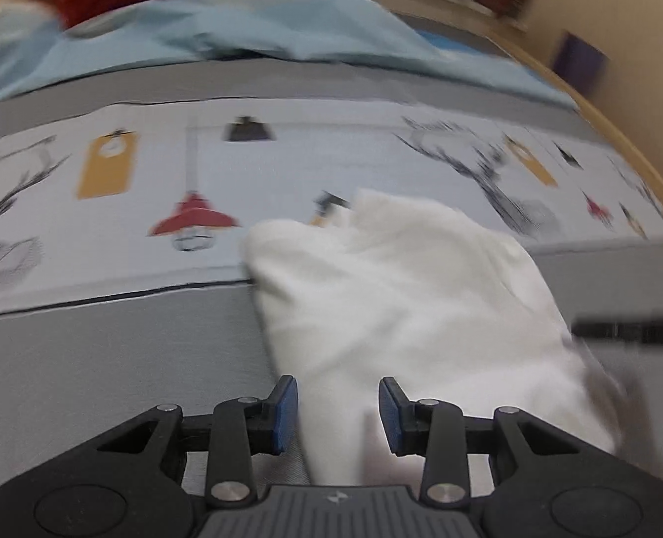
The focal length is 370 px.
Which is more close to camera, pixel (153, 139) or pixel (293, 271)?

Pixel (293, 271).

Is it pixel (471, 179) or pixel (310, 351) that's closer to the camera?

Pixel (310, 351).

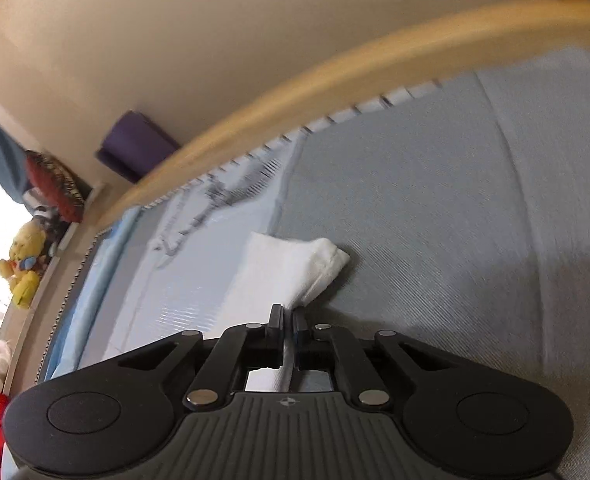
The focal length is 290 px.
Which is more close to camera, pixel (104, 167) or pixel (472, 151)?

Pixel (472, 151).

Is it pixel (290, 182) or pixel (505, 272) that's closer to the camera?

Pixel (505, 272).

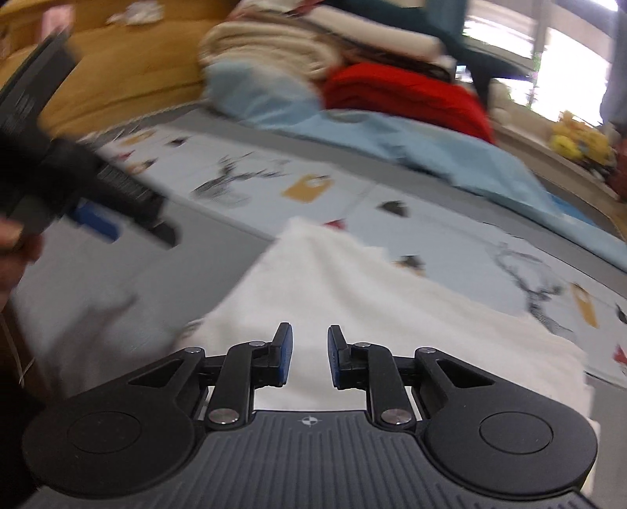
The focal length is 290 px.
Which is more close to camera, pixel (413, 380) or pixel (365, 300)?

Pixel (413, 380).

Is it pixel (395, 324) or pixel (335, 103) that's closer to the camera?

Pixel (395, 324).

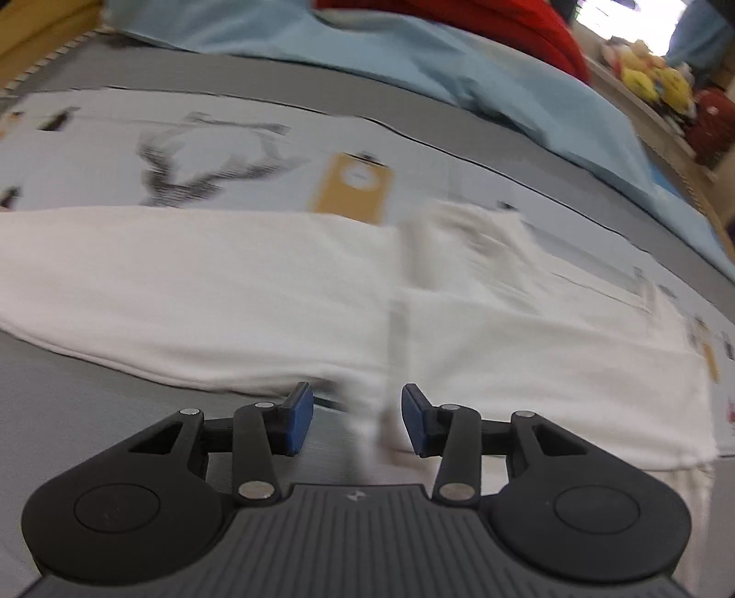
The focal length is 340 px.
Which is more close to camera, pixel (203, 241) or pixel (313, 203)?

Pixel (203, 241).

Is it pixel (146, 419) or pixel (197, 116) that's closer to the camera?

Pixel (146, 419).

